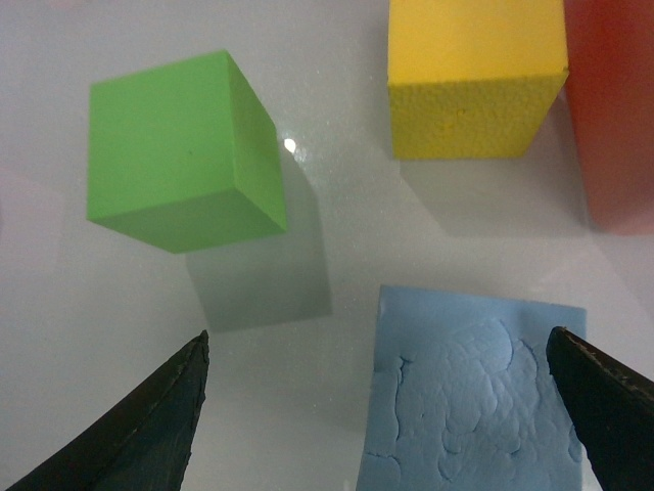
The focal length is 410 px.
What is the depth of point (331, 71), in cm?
22.7
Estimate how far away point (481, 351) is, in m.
0.112
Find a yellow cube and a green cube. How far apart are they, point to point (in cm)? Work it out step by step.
Yellow cube: pixel (475, 77), depth ≈ 14.0 cm
Green cube: pixel (179, 153), depth ≈ 15.4 cm
Difference across the image ≈ 11.0 cm
Depth difference = 15.4 − 14.0 = 1.4 cm
Distance = √(difference across the image² + depth difference²) = √(11.0² + 1.4²) = 11.1 cm
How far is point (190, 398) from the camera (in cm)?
8.9
